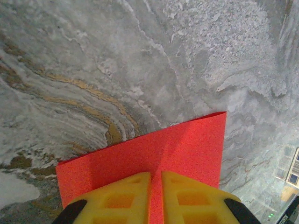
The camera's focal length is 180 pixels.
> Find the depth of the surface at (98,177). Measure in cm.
Roughly 7.3 cm.
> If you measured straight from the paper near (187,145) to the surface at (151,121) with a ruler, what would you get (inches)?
Around 1.2 in.
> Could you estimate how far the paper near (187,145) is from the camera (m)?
The depth is 0.102 m.
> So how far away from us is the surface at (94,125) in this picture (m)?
0.068 m or so.
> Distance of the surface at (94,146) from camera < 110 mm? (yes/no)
yes
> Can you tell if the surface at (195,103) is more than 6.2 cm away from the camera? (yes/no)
yes
